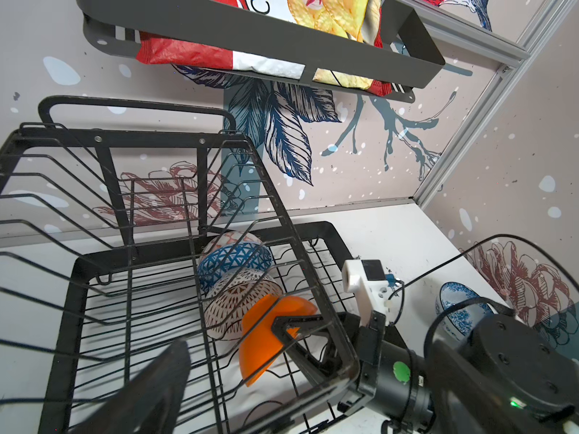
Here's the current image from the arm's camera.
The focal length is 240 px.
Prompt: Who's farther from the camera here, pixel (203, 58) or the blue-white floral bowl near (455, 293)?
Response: The blue-white floral bowl near (455, 293)

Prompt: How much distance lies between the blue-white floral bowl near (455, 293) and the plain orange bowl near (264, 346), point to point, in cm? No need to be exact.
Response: 44 centimetres

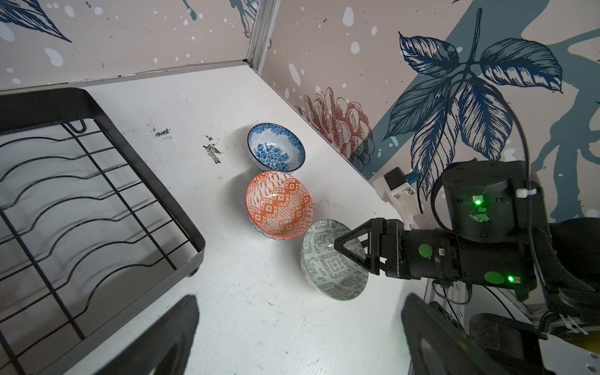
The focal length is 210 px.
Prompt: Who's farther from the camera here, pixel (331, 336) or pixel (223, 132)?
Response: Pixel (223, 132)

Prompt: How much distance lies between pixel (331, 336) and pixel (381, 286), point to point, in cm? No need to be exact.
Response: 14 centimetres

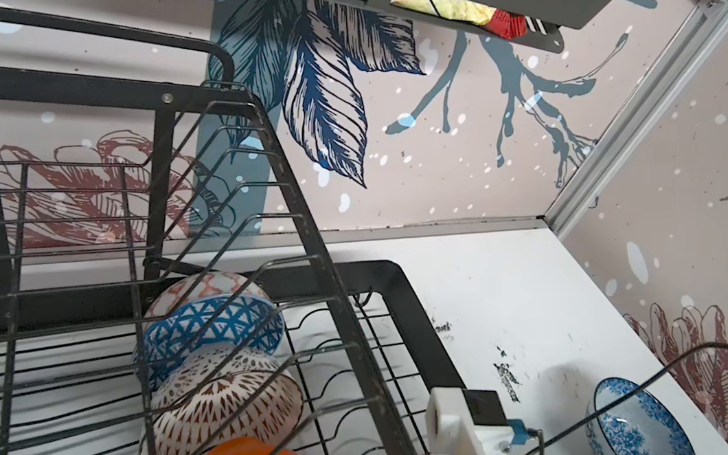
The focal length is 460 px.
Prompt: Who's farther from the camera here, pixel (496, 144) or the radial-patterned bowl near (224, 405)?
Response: Pixel (496, 144)

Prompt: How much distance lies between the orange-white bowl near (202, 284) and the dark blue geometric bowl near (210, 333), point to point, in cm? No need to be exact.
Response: 4 centimetres

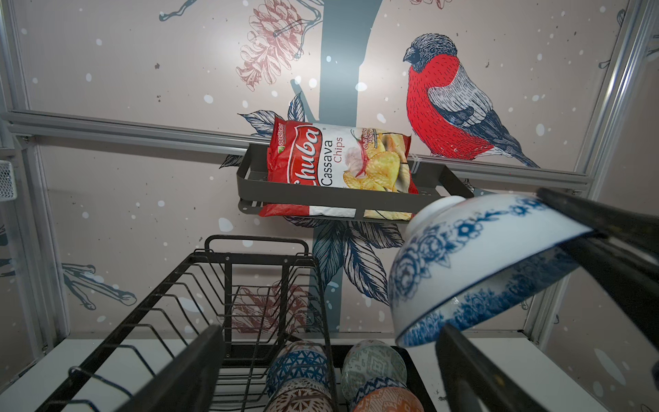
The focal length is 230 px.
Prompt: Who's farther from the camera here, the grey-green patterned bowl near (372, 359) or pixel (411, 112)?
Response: Pixel (411, 112)

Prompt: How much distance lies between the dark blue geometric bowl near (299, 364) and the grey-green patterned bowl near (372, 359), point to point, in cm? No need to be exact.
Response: 13 centimetres

